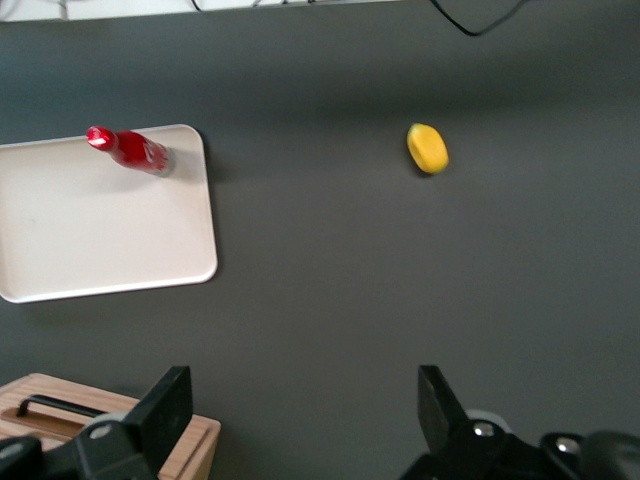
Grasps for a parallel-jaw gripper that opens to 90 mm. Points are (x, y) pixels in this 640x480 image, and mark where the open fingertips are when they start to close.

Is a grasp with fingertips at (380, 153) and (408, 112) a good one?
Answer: No

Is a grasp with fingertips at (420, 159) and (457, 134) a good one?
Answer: No

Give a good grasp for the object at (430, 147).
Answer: [[398, 148], [439, 128]]

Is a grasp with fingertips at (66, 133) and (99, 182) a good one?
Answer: No

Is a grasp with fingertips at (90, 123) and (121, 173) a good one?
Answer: Yes

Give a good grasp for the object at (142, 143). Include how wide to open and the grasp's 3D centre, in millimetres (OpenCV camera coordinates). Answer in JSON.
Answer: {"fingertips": [[109, 164], [126, 127]], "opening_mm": 50, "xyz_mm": [-258, -118, 477]}

